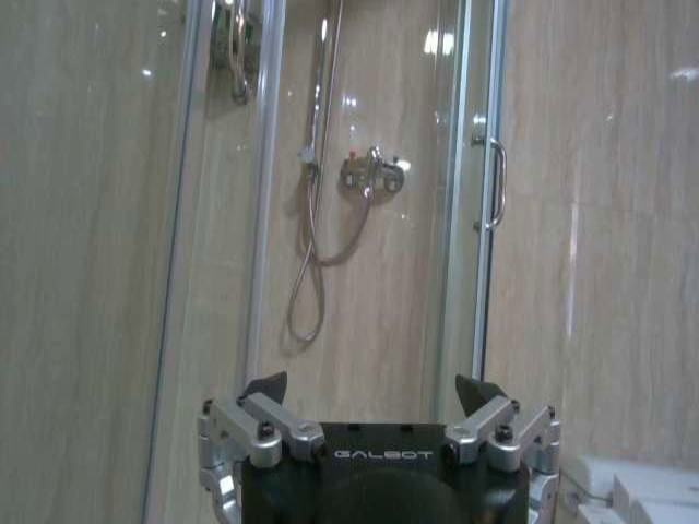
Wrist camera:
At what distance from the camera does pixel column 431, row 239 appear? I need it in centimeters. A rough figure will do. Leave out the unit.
113

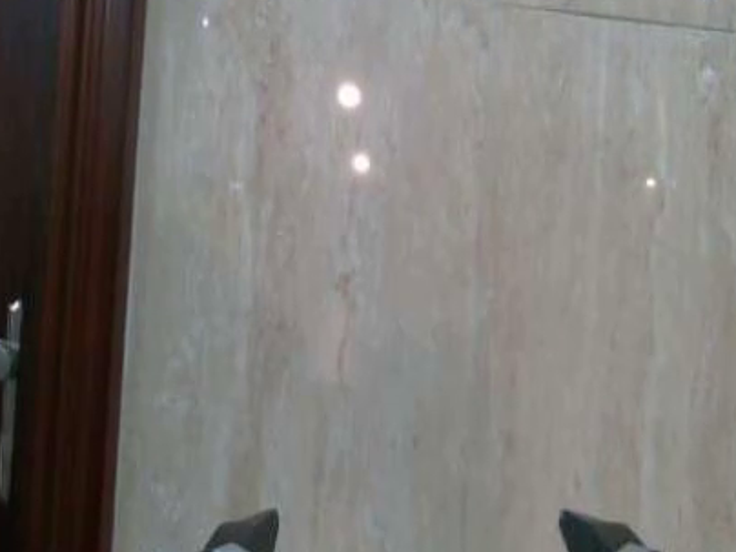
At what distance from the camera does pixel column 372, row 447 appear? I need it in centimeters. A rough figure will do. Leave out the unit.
40

